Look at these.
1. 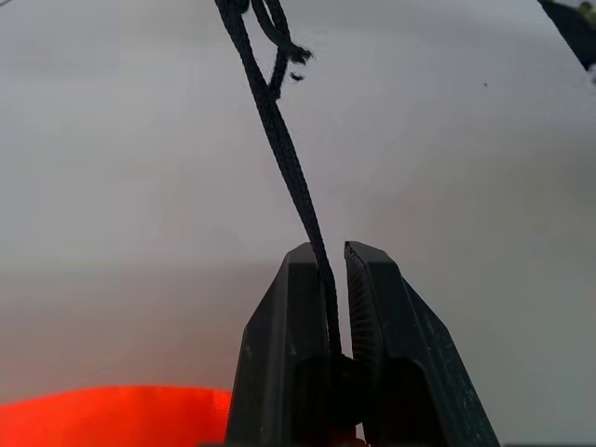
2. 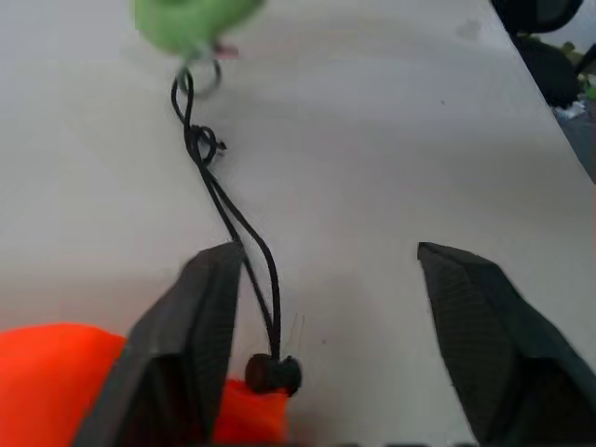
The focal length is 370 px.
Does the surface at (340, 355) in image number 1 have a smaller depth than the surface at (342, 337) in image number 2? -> Yes
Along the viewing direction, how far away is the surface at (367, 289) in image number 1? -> 7.1 centimetres
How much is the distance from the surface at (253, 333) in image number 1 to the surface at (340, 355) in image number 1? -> 1.8 centimetres
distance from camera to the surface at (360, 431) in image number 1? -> 7.0 centimetres
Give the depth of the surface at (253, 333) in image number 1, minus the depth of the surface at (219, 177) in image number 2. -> -8.8 centimetres
